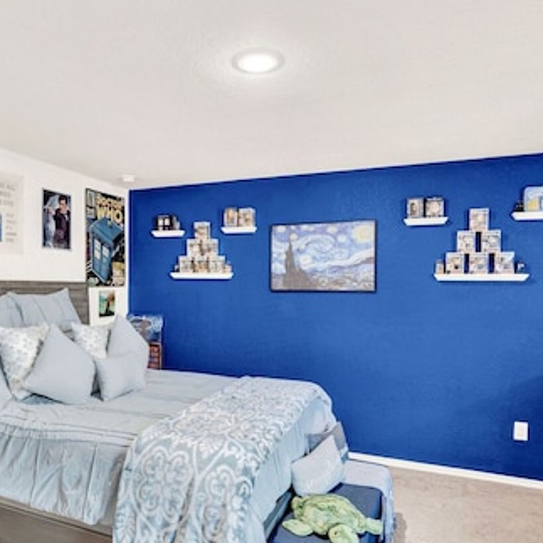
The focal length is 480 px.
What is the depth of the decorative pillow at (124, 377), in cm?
288.9
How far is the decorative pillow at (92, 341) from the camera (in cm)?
312.5
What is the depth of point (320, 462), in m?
2.398
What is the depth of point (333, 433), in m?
2.885
